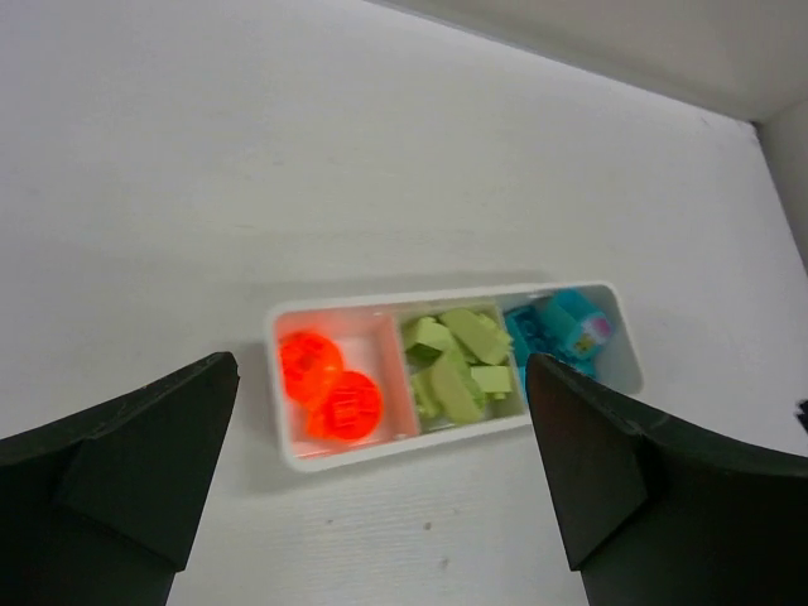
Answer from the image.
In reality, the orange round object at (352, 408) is 3.8 cm wide.
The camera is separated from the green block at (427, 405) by 33.6 cm.
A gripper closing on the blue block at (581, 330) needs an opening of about 3.8 cm.
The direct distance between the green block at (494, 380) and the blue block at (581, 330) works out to 7.9 cm.
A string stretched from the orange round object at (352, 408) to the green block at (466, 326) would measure 9.8 cm.
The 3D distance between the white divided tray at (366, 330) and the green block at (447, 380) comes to 6.8 cm.
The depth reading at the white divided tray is 35.5 cm.
